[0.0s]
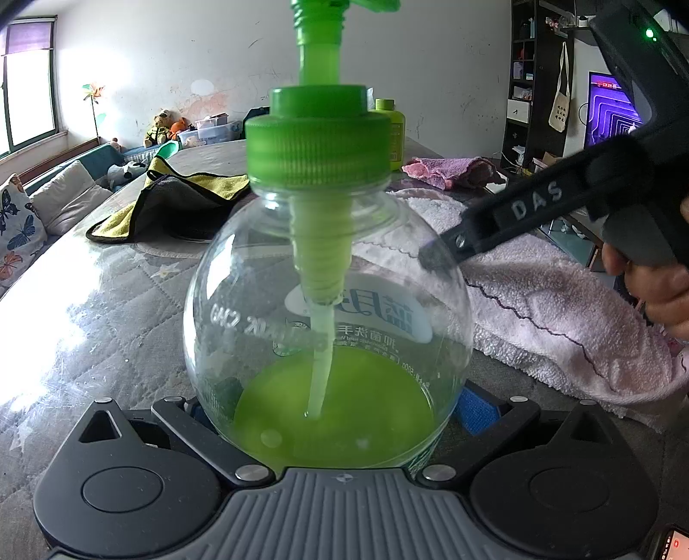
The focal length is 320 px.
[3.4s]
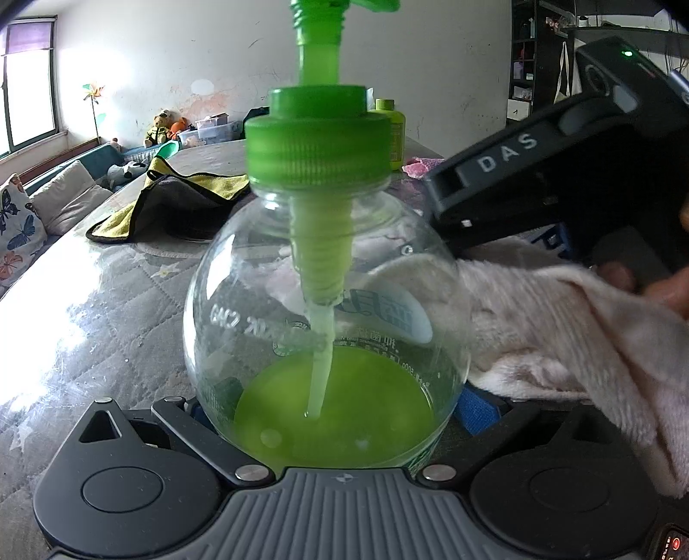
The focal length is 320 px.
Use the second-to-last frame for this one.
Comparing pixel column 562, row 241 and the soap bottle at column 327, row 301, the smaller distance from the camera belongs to the soap bottle at column 327, row 301.
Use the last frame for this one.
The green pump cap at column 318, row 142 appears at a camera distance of 0.06 m.
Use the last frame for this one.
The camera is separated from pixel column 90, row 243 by 0.33 m.
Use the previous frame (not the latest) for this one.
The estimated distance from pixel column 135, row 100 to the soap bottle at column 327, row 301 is 3.02 m.
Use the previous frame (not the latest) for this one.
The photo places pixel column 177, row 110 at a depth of 2.02 m.
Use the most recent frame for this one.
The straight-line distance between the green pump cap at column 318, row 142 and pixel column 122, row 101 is 3.08 m.
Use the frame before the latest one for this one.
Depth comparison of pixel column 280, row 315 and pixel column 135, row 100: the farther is pixel column 135, row 100.
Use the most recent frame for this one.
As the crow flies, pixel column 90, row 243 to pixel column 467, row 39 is 2.79 m.
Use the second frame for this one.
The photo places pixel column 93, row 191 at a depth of 1.50 m.
